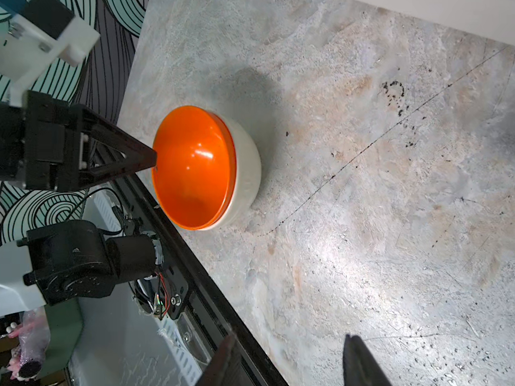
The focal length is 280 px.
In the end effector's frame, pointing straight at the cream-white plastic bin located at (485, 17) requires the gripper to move up.
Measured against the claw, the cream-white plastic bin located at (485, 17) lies right.
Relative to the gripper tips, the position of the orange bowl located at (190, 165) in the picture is higher.
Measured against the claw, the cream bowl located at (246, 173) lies left.
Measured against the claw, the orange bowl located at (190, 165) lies left.
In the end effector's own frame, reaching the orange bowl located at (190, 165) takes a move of 10.4 cm left, 2.7 cm down and 22.4 cm forward.
